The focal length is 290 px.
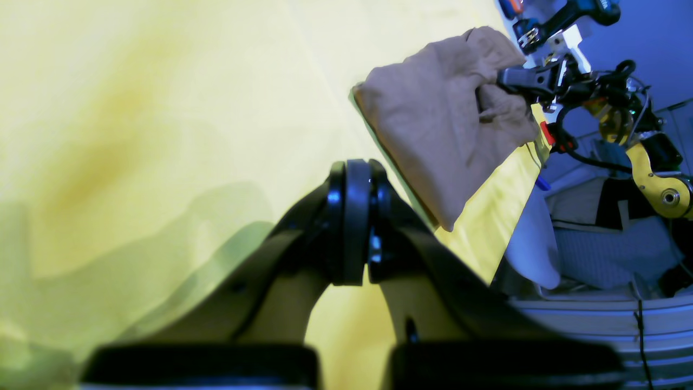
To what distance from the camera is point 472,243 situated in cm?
30.7

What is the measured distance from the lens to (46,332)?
0.101 m

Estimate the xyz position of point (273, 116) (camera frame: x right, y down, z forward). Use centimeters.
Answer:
(-5.0, -5.2, 18.5)

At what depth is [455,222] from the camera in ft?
0.981

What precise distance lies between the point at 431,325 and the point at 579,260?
4.853 ft

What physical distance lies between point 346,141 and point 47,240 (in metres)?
0.170

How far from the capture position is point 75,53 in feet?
0.406

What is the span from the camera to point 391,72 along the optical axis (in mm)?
259

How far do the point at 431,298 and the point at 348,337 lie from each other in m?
0.126

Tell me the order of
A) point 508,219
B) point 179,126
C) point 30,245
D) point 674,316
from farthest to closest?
point 508,219 > point 674,316 > point 179,126 > point 30,245

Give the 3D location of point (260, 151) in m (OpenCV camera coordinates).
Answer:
(-0.054, -0.027, 0.172)

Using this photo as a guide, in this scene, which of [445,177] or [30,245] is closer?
[30,245]

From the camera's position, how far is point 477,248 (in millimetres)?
312

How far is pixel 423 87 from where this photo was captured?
28.7 centimetres

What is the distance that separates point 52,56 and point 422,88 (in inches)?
10.22

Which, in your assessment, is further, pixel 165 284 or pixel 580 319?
pixel 580 319

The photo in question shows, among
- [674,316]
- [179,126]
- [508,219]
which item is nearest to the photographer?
[179,126]

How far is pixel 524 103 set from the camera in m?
0.462

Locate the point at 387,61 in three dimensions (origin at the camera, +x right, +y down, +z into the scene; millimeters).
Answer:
(36, -137, 295)

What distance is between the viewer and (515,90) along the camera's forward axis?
1.490 feet

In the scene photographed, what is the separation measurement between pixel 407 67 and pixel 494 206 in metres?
0.202

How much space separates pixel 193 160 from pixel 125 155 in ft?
0.089

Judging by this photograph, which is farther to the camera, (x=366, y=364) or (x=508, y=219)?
(x=508, y=219)
